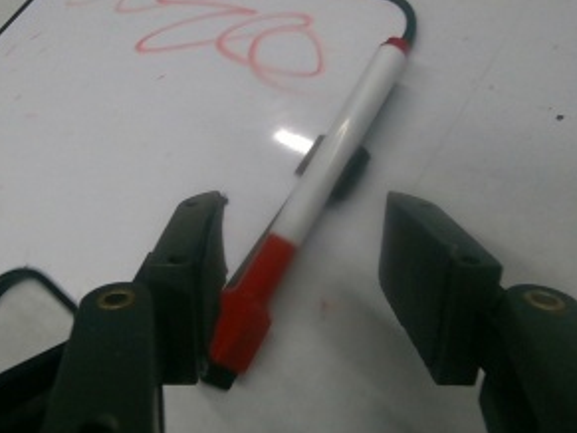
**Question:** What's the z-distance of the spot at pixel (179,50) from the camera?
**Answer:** 7.2 inches.

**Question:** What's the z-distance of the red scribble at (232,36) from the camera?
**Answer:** 7.0 inches.

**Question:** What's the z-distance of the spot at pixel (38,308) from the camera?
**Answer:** 5.9 inches.

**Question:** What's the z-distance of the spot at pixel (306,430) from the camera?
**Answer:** 4.5 inches.

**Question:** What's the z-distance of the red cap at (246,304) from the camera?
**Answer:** 4.6 inches.

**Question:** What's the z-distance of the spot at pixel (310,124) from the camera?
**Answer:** 5.9 inches.

